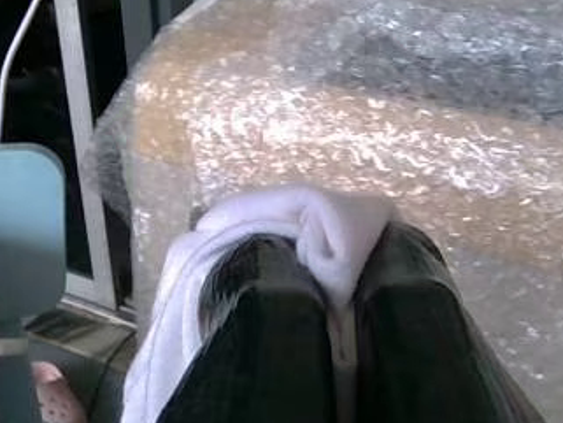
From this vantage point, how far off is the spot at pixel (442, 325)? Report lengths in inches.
approximately 2.7 in
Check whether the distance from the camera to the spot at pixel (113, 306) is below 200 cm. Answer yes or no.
yes
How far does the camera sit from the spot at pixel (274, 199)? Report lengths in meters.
approximately 0.097 m
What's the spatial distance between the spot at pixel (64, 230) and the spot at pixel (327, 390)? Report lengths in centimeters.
approximately 66.1 cm
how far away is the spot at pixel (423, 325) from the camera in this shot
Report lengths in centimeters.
approximately 6.7 cm
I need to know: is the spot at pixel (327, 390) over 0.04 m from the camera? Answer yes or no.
yes
